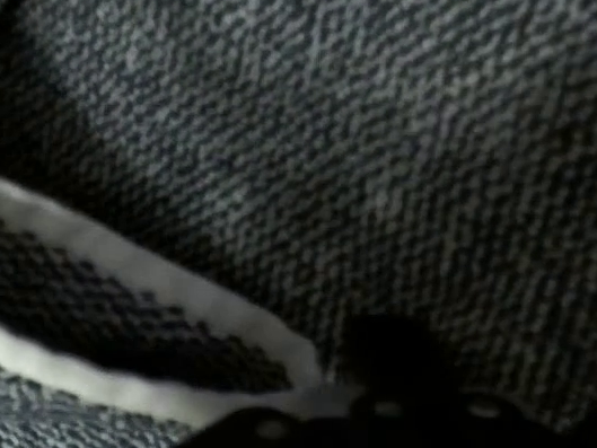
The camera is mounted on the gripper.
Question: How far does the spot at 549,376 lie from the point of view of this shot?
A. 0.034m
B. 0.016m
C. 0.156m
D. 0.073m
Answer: C

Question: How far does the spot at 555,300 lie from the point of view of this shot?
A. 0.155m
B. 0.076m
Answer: A

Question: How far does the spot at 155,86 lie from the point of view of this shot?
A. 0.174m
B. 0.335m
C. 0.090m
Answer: A

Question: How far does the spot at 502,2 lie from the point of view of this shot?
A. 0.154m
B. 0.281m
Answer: A

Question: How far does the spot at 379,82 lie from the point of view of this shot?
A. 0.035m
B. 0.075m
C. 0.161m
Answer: C

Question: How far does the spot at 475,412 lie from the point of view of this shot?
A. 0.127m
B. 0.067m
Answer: A

